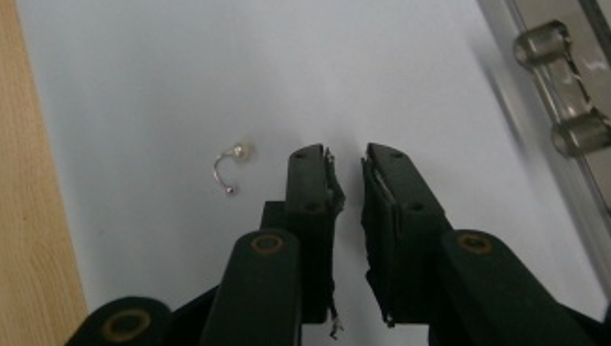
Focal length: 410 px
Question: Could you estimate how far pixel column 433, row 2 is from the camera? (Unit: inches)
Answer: 4.8in

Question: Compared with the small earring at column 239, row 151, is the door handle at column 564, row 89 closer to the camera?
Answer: yes

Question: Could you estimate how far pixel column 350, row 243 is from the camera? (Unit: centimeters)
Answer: 12.1cm

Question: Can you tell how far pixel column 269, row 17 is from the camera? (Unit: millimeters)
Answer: 128mm

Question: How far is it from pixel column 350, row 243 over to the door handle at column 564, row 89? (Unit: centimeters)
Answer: 7.0cm

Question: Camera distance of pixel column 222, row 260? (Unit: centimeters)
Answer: 12.5cm

